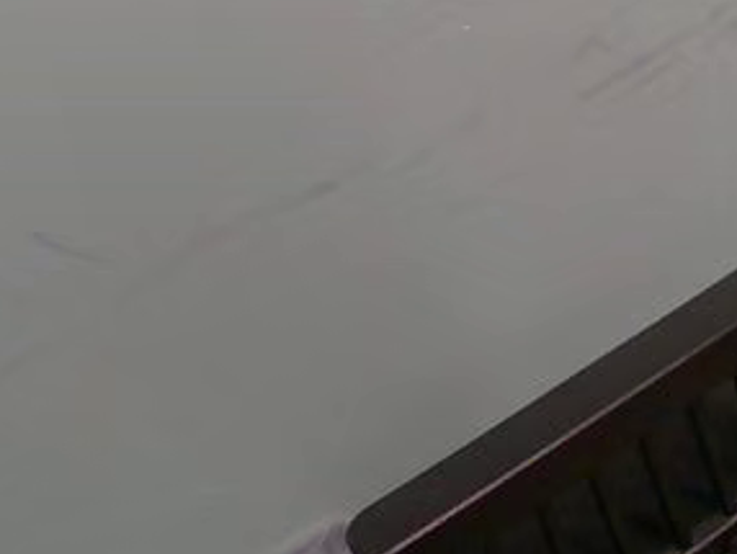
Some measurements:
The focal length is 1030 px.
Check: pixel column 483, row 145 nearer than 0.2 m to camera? nope
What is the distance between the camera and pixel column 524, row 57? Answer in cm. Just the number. 45.9
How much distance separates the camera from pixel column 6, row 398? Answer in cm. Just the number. 43.3
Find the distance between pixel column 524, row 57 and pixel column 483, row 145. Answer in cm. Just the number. 4.4
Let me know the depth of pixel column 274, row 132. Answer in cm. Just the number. 42.7
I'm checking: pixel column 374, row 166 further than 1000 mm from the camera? nope
